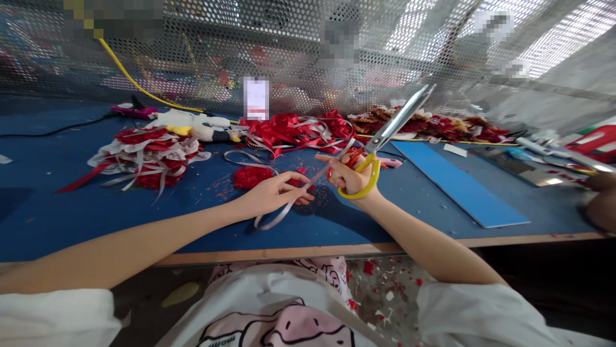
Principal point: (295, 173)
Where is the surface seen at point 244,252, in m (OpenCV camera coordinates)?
(-0.079, 0.162, 0.235)

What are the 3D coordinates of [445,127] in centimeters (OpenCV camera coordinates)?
(58.3, -23.5, 59.2)

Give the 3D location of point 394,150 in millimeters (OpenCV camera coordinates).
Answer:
(332, -103, 513)

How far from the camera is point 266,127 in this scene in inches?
15.99

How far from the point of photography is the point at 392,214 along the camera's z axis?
25.4 cm

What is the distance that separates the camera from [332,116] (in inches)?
20.39

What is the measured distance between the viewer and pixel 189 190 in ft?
0.989

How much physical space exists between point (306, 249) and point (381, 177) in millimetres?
315

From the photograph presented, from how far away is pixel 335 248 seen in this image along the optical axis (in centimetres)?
25.7

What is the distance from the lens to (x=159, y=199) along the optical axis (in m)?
0.277

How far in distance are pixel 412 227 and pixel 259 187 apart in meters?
0.261

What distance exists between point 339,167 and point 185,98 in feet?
2.049

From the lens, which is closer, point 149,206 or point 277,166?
point 149,206

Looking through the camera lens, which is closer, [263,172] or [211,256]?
[211,256]

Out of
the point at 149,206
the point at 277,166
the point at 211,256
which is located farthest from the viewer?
the point at 277,166

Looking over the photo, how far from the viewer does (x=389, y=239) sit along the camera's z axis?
0.285 m

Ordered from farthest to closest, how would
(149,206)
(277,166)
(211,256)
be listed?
(277,166)
(149,206)
(211,256)

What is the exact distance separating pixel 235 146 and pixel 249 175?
154mm

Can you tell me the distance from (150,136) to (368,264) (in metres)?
1.370

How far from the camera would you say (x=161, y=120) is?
1.419 feet

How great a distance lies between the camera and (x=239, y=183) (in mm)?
314

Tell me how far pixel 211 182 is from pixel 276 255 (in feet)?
0.730
